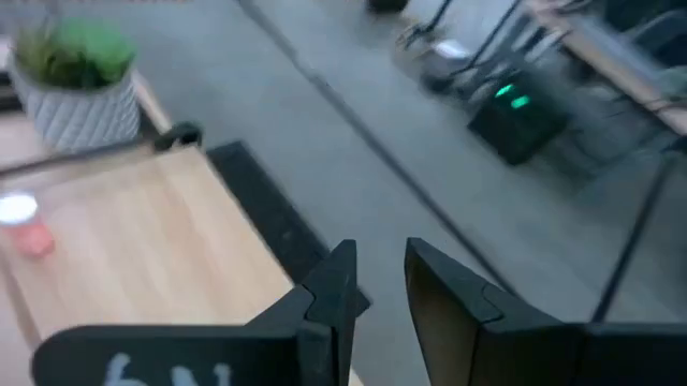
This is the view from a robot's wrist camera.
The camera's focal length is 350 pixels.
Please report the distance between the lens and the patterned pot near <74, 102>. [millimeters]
440 mm.
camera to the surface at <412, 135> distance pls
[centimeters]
229.5 cm.
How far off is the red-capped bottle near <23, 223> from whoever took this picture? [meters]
0.263 m.
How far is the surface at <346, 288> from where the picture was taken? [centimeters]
7.4 cm.
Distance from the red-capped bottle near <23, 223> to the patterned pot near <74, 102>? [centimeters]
24.8 cm.
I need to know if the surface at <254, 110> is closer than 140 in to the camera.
Yep.
